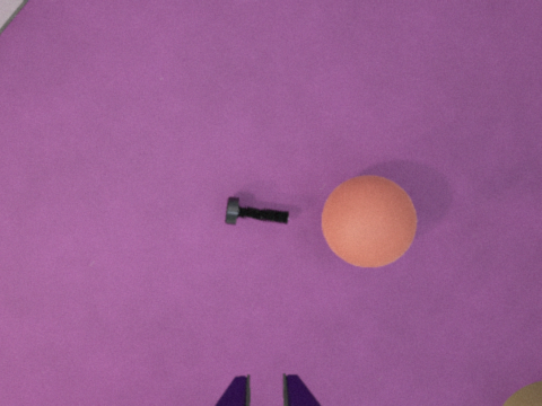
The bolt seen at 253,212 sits 30.3 cm from the camera.
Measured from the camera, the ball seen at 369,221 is 25.4 cm away.
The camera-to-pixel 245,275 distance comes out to 33.7 cm.
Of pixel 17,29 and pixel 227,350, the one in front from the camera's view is pixel 17,29.
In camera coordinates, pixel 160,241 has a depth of 32.4 cm.
